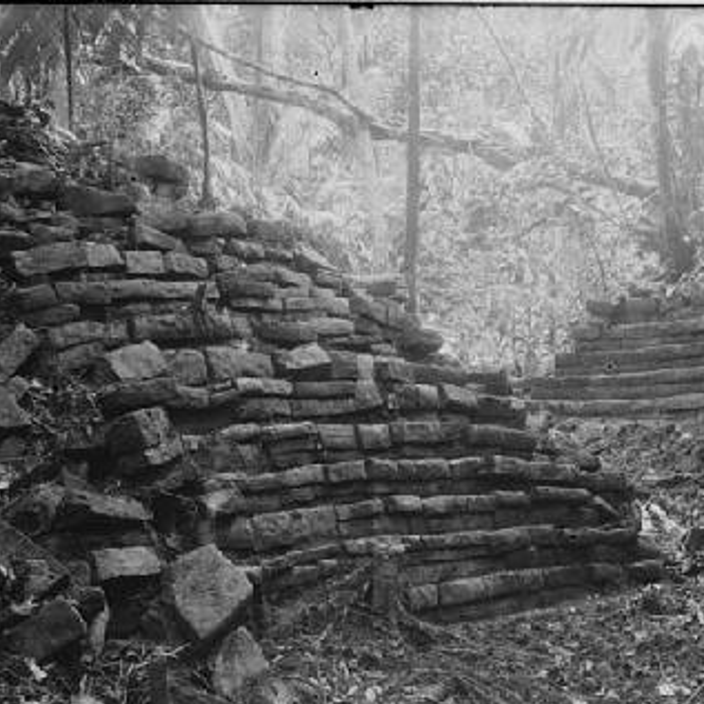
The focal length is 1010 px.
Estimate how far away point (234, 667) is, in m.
4.566
